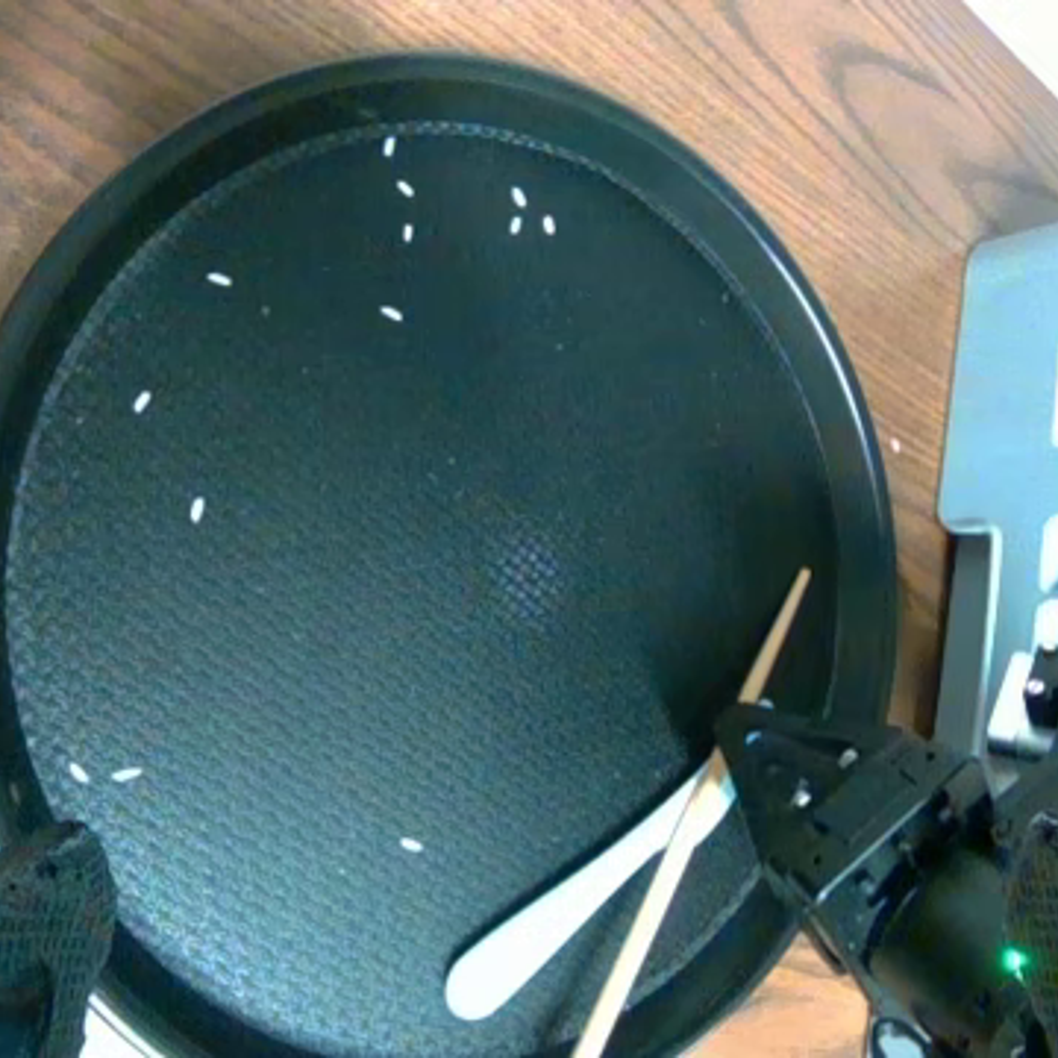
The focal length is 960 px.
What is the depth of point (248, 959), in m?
0.282
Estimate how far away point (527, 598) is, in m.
0.343
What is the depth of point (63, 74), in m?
0.272
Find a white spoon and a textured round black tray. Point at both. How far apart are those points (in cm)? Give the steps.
White spoon: pixel (518, 944), depth ≈ 32.6 cm
Textured round black tray: pixel (415, 465), depth ≈ 32.2 cm
Offset across the image ≈ 16.7 cm
Depth offset = 32.6 - 32.2 = 0.4 cm
Straight-line distance = √(offset across the image² + depth offset²) = √(16.7² + 0.4²) = 16.7 cm
